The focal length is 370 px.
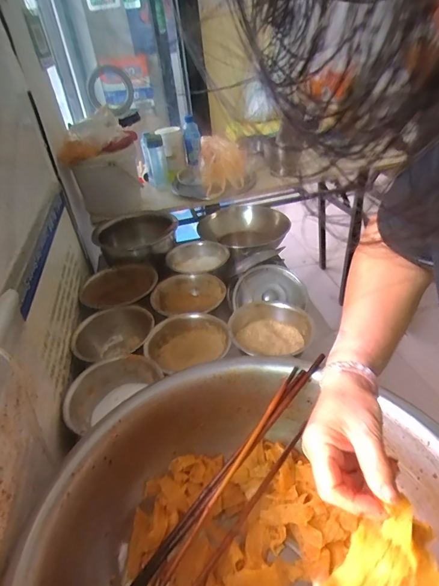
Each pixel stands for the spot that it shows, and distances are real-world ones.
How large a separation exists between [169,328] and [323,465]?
59.1 centimetres

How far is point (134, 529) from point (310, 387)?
347 millimetres

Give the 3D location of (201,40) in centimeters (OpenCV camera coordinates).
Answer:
(-9.0, -124.3, 180.8)

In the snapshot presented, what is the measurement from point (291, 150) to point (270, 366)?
1092mm

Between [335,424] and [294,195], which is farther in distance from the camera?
[294,195]

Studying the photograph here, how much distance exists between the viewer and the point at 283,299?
89.4 cm

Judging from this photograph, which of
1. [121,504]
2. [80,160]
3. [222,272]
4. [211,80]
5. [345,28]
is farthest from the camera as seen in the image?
[211,80]

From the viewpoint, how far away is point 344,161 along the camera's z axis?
5.003 feet

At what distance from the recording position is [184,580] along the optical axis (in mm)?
496

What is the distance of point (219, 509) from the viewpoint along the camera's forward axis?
0.574 meters

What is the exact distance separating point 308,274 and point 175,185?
1.067m

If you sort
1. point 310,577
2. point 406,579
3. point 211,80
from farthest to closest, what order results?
point 211,80
point 310,577
point 406,579

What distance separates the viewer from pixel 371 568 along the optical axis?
301mm

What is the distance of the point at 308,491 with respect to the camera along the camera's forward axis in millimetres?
558

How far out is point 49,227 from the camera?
2.702 ft

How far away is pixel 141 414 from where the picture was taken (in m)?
0.567

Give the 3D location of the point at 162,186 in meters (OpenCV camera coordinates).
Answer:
(-0.224, -0.420, 1.450)

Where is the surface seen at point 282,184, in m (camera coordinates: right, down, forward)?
(0.240, -0.415, 1.408)

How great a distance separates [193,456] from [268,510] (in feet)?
0.482

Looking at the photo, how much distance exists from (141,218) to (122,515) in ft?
3.024

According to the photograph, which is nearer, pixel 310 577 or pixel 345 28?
pixel 310 577

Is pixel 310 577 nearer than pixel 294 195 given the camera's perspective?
Yes

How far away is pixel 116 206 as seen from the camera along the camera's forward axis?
1447 mm
